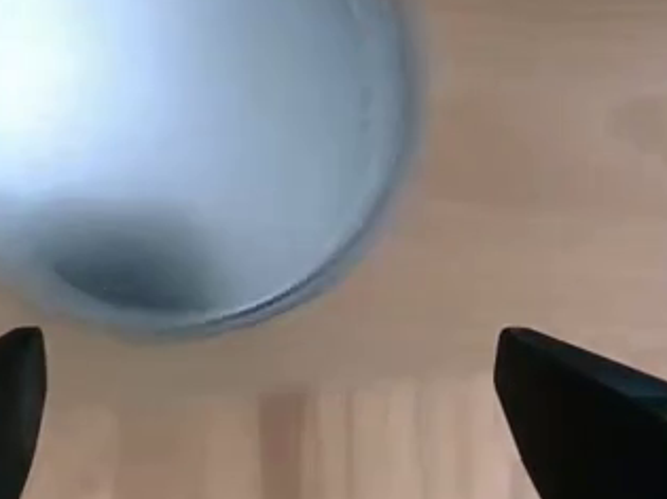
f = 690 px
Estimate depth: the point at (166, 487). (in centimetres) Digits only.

32.0

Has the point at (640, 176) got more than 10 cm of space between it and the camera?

Yes.

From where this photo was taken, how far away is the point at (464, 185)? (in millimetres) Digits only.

217

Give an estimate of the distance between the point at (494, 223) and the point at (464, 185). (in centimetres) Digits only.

1.5

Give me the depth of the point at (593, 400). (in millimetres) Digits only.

91

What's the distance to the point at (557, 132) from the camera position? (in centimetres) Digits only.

23.0

